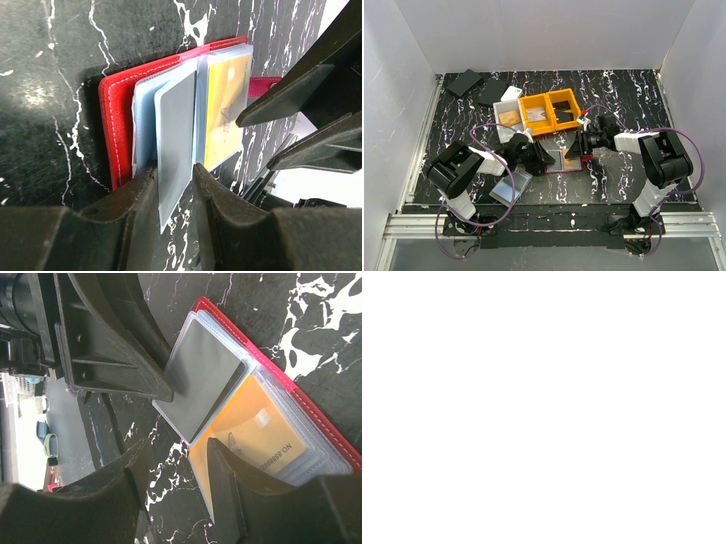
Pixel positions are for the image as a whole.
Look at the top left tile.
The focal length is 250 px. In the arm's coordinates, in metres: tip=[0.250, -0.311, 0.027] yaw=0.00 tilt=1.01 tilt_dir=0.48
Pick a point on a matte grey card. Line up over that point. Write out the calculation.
Matte grey card: pixel (175, 124)
Going straight down, the gripper lands at: (172, 165)
Error right in the image: about 0.005 m
Error up in the image: about 0.025 m
Image right, in the arm's axes = (cos(yaw), sin(yaw)) = (cos(0.00), sin(0.00)) = (1.000, 0.000)
Image up, in the arm's axes = (-sin(yaw), cos(yaw)) = (0.000, 1.000)
Move = error right * image right + error up * image up = 0.005 * (1.000, 0.000) + 0.025 * (0.000, 1.000) = (0.005, 0.025) m
Target = tip + move = (0.250, -0.311) + (0.005, 0.025) = (0.255, -0.286) m
Distance to move = sqrt(0.005^2 + 0.025^2) = 0.025 m
Lined up before moving (within 0.02 m)? 0.025 >= 0.02, so no
